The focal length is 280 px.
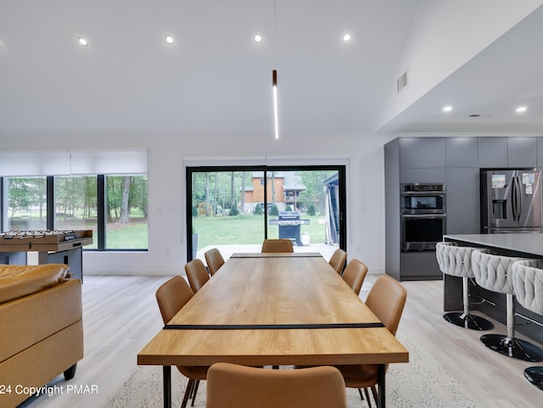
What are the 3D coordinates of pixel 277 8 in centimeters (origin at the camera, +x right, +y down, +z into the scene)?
(8, -237, 338)

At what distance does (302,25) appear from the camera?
3.53m

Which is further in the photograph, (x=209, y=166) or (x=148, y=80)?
(x=209, y=166)

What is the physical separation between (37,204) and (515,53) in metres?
7.67

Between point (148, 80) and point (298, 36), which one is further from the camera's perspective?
point (148, 80)

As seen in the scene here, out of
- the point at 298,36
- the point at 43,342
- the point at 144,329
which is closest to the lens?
the point at 43,342

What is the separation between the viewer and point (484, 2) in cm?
226

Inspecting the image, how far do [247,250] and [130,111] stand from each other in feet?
10.6

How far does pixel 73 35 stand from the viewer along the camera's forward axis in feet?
12.5

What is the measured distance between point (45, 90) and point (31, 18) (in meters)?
1.11

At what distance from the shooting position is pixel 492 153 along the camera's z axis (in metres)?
4.48

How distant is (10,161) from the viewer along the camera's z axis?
5.54 meters

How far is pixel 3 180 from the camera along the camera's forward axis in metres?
5.79

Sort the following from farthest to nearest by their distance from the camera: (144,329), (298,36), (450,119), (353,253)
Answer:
1. (353,253)
2. (450,119)
3. (298,36)
4. (144,329)

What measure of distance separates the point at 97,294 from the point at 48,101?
127 inches

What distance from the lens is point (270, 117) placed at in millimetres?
4855

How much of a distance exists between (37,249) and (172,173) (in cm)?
226

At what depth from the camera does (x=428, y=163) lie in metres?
4.49

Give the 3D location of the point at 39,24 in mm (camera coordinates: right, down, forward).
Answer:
(-2999, -2329, 3746)

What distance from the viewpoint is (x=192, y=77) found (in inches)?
166

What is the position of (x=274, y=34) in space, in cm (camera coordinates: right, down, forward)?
(4, -220, 364)

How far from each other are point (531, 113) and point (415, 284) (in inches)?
123

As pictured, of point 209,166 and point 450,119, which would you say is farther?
point 209,166
